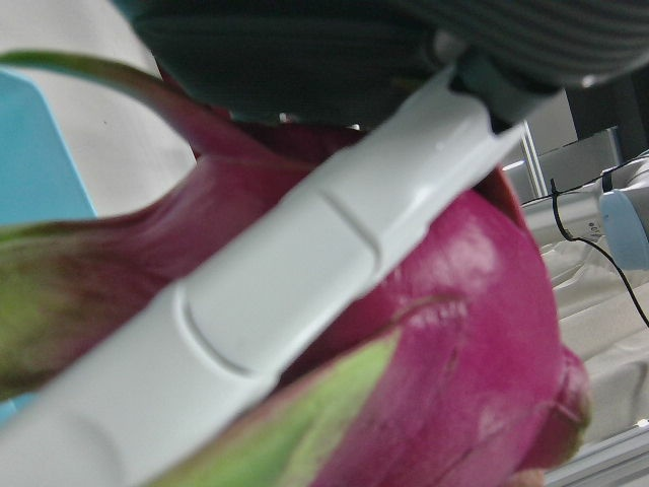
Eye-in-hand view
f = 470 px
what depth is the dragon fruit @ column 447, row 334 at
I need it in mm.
80 millimeters

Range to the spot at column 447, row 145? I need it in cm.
7 centimeters

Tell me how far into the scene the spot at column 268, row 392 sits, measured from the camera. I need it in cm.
7 centimeters

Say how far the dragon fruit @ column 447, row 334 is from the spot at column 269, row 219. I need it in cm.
4 centimeters

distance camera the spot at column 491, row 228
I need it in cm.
9 centimeters

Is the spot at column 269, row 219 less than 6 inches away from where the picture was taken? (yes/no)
yes

